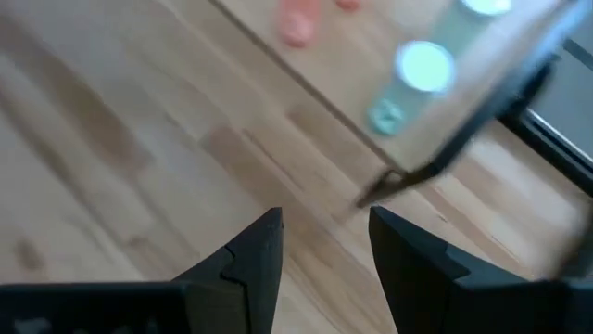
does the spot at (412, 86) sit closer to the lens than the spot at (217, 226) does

Yep

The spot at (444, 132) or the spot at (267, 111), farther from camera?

That would be the spot at (267, 111).

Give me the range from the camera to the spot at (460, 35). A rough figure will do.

About 0.17 m from the camera.

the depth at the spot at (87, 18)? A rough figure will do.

Approximately 0.36 m.

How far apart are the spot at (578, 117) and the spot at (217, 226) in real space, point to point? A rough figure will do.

~0.46 m

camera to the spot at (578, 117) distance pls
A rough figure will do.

It's about 0.37 m away.

